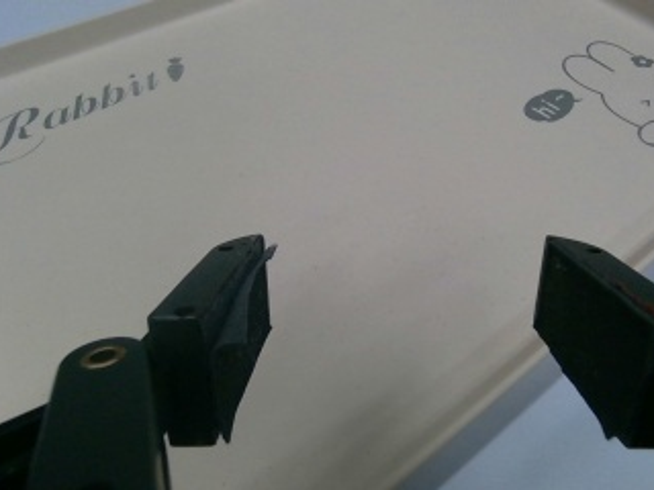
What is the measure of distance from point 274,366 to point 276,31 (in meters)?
0.19

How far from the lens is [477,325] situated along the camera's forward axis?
0.15 metres

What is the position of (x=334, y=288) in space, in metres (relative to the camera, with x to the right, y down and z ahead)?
(0.003, 0.016, 0.162)

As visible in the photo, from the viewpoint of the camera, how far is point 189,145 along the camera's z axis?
0.675 ft

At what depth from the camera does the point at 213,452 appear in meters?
0.13

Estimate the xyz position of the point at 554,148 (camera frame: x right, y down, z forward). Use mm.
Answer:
(106, -45, 196)

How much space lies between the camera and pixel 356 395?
0.461 ft

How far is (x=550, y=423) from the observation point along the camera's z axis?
133 millimetres

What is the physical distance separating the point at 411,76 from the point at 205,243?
0.14 meters

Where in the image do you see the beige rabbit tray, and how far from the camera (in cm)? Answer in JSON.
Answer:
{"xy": [338, 131], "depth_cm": 20.7}

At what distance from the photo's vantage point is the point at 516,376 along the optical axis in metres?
0.13

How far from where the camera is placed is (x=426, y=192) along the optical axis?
0.18 m

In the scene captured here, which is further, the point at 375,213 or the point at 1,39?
the point at 1,39

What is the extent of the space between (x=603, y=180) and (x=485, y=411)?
0.12 metres

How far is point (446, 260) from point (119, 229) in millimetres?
129

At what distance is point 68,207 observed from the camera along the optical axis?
18.9 centimetres

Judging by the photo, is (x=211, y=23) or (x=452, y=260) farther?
(x=211, y=23)

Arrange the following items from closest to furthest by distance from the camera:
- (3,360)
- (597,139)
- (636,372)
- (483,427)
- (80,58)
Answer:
(636,372) → (483,427) → (3,360) → (597,139) → (80,58)
